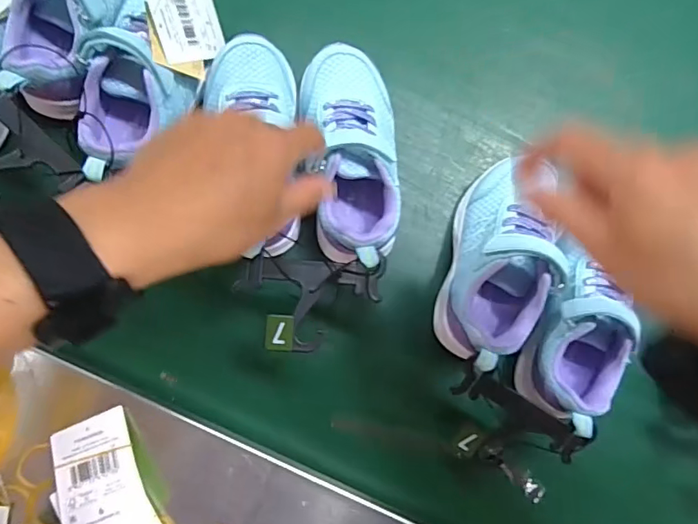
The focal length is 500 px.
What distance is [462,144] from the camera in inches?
16.79

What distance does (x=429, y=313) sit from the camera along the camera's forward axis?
0.405m

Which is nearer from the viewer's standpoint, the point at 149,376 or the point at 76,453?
the point at 76,453

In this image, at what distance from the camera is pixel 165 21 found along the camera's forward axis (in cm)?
34.0

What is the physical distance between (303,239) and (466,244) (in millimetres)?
126

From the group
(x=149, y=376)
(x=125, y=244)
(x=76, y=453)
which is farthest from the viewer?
(x=149, y=376)

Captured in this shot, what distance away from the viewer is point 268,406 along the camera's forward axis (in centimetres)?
38.2

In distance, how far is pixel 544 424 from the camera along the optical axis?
36.9 centimetres

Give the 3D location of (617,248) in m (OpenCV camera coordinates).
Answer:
(0.113, -0.006, 0.212)

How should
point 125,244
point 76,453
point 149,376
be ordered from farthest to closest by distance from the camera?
point 149,376, point 76,453, point 125,244

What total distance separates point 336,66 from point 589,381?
0.306 meters

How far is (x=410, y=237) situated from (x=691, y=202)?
0.232 meters

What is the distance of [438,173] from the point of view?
1.386 feet

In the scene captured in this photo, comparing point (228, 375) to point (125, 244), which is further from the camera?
point (228, 375)

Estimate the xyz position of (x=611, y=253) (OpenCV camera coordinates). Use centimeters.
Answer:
(11.2, -0.3, 21.5)

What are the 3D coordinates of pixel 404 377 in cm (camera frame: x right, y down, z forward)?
(4.4, 9.2, 40.2)

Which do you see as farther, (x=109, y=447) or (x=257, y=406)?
(x=257, y=406)

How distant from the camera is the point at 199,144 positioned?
24.3 cm

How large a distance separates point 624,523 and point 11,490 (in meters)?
0.462

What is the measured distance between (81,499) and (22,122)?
0.810 ft

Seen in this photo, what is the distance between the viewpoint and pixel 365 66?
38.2 centimetres

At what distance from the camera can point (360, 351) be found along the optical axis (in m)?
0.398

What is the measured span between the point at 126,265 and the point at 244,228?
0.196ft
